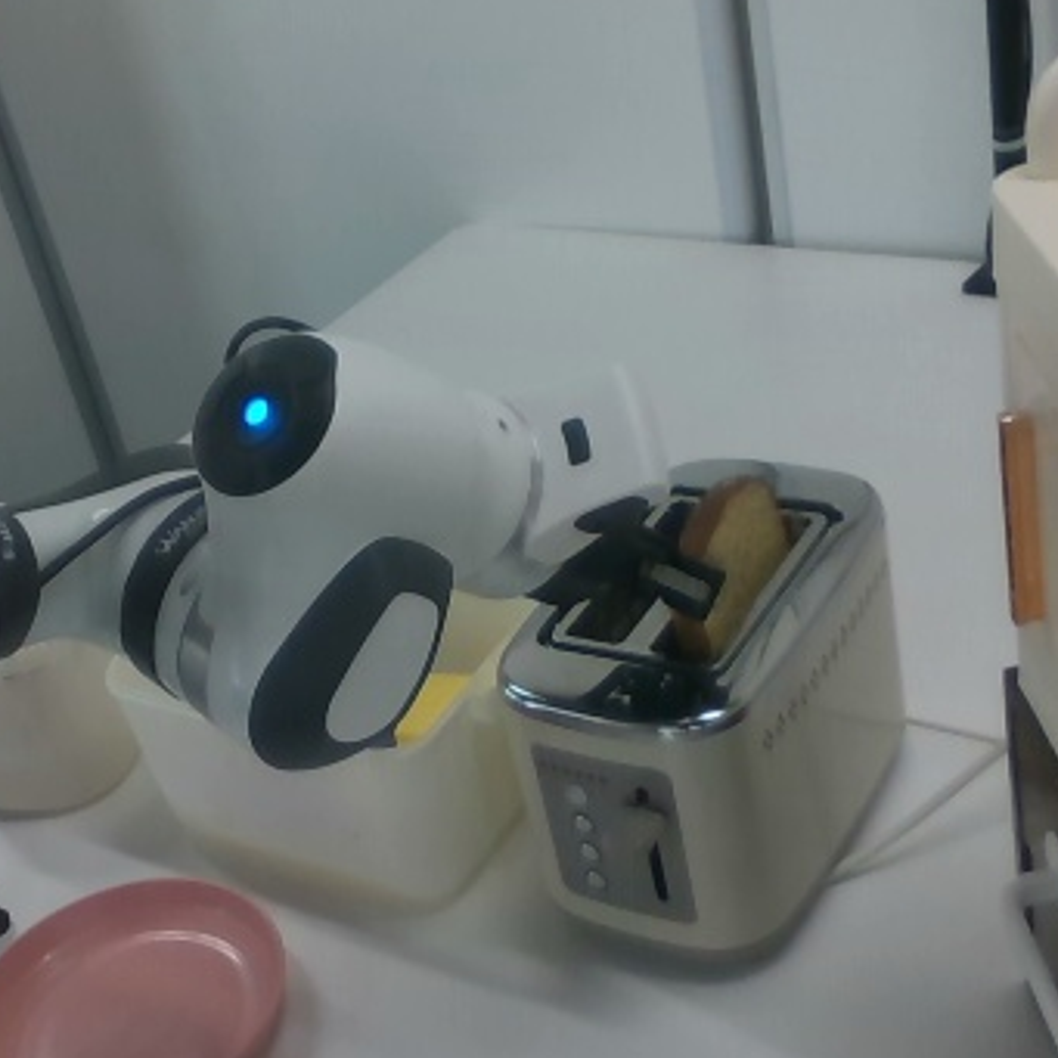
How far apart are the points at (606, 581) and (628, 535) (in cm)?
2.4
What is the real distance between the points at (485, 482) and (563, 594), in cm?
11.5
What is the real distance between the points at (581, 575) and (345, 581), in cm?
16.5
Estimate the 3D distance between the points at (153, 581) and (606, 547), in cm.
21.8
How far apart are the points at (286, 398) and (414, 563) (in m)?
0.09
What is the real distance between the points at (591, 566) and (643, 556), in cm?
3.9
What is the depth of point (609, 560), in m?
0.89
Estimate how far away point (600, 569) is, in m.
0.89
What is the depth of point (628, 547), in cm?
89.4
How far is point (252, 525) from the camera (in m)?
0.74
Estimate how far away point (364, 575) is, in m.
0.76
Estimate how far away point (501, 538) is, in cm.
81.2
